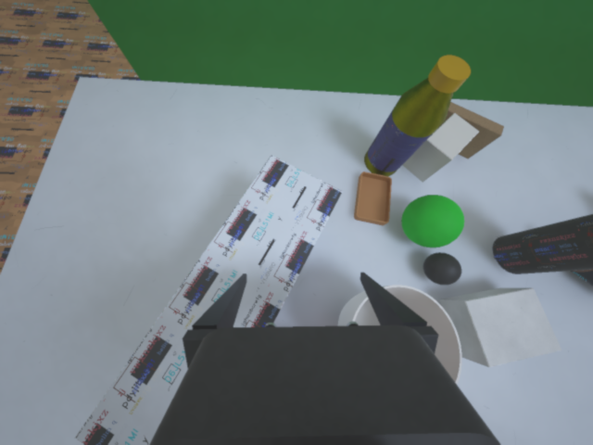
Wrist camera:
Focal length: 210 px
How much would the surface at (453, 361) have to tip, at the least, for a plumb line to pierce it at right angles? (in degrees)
89
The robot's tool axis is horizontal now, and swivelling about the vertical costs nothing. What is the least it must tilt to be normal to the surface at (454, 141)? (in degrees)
90
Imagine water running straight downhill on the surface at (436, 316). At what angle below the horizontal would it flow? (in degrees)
88
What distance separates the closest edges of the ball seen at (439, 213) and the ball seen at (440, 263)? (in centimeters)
0.7
